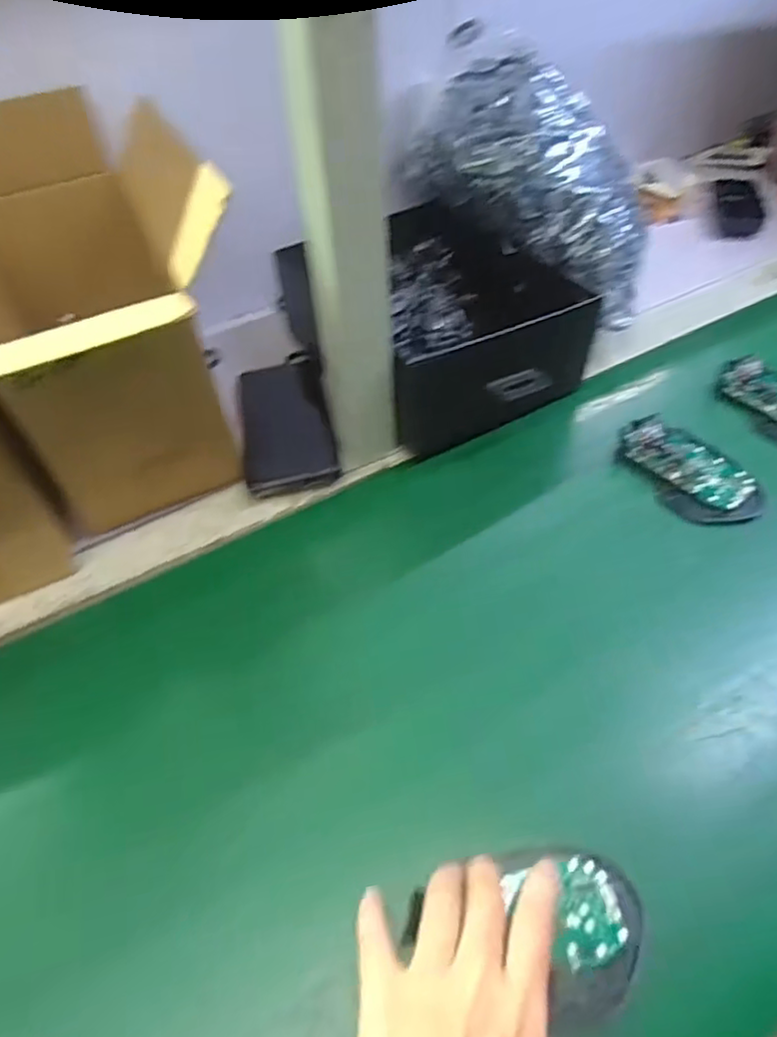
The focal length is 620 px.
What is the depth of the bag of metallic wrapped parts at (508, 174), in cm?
57.8
